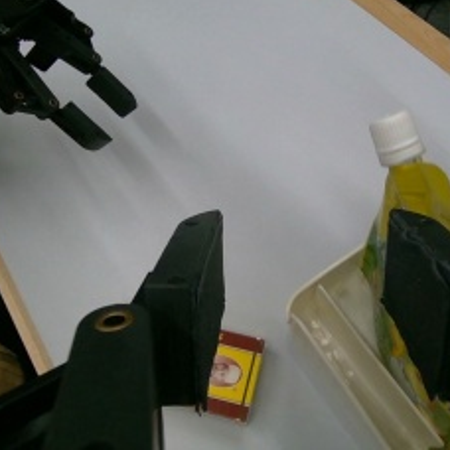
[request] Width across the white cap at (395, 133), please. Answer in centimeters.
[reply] The white cap at (395, 133) is roughly 1.8 cm across.
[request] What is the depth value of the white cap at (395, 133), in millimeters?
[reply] Along the camera's viewing axis, the white cap at (395, 133) is 192 mm out.
